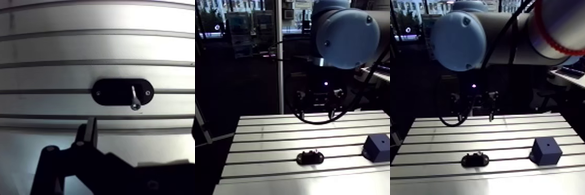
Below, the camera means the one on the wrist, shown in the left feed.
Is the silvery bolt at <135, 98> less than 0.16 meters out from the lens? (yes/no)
no
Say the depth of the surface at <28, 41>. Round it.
32 centimeters
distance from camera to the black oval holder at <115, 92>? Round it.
32 centimeters
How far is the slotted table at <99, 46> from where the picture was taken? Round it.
31 centimeters
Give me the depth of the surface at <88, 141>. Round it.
13 centimeters
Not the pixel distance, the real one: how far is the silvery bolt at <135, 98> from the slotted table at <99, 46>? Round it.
10 centimeters
